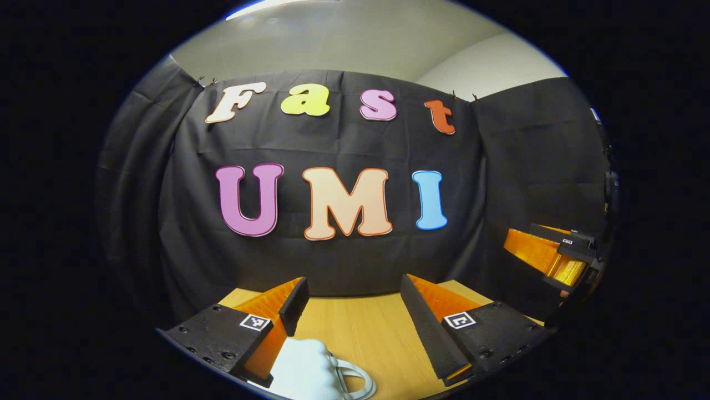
**Question:** Looking at this photo, would you say the spot at pixel (443,79) is nearer to the camera than the spot at pixel (202,211)? Return JSON.
**Answer:** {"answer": false}

**Question:** What is the distance between the camera and the spot at pixel (447,143)? [metres] A rough figure will do. Return JSON.
**Answer:** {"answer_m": 0.84}

**Question:** What's the depth to the spot at pixel (407,184)? [metres] A rough figure will do. Return JSON.
**Answer:** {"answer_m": 0.76}

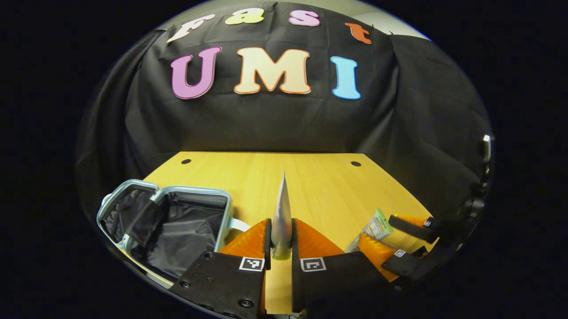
**Question:** Looking at this photo, would you say the spot at pixel (265,202) is nearer to the camera than the spot at pixel (366,175)? Return JSON.
**Answer:** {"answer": true}

**Question:** What is the distance between the camera and the spot at pixel (394,176)? [metres] A rough figure will do. Return JSON.
**Answer:** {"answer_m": 0.74}

**Question:** What's the depth to the spot at pixel (227,127)? [metres] A rough figure will do. Return JSON.
**Answer:** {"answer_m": 0.64}

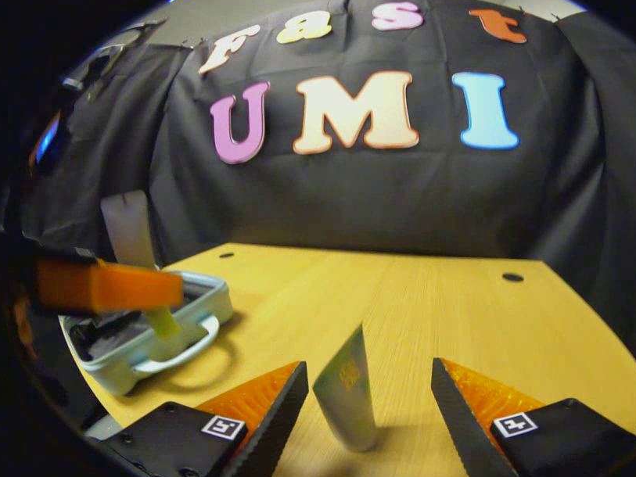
**Question:** Looking at this photo, would you say the spot at pixel (218,347) is nearer to the camera than the spot at pixel (484,221)? Return JSON.
**Answer:** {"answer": true}

**Question:** What is the distance between the camera and the spot at pixel (503,108)? [metres] A rough figure will do. Return JSON.
**Answer:** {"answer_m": 0.51}

**Question:** What's the depth to the spot at pixel (281,287)? [metres] A rough figure will do. Return JSON.
**Answer:** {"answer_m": 0.57}

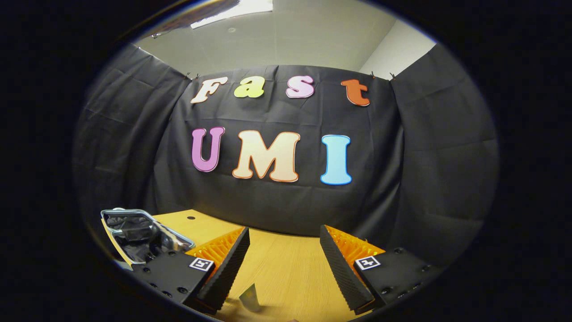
**Question:** Looking at this photo, would you say the spot at pixel (186,118) is nearer to the camera than the spot at pixel (389,144)? Return JSON.
**Answer:** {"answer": false}

**Question:** What is the distance between the camera and the spot at pixel (277,204)? [metres] A rough figure will do. Return JSON.
**Answer:** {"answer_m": 0.76}

**Question:** What's the depth to the spot at pixel (228,133)? [metres] A rough figure will do. Return JSON.
**Answer:** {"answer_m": 0.84}

